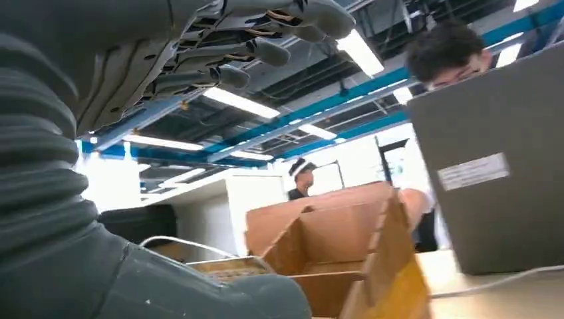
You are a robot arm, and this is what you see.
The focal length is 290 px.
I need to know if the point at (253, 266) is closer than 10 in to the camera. yes
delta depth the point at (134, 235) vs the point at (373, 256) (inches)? around 20.6 in
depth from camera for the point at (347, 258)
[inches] around 10.8 in
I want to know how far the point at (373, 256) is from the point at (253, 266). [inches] around 3.3 in
